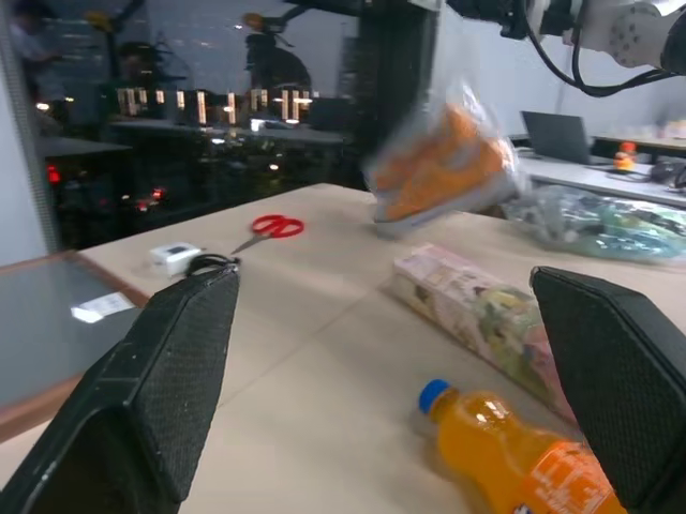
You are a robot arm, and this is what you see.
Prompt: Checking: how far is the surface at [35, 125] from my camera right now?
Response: 68.3 centimetres, roughly.

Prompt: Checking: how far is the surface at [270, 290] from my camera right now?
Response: 48.3 centimetres, roughly.

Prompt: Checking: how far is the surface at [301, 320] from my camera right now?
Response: 42.5 centimetres, roughly.

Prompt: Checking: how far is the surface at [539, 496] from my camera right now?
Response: 20.5 centimetres, roughly.

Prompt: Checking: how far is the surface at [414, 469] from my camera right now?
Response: 26.2 centimetres, roughly.

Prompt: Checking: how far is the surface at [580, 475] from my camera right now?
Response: 19.9 centimetres, roughly.

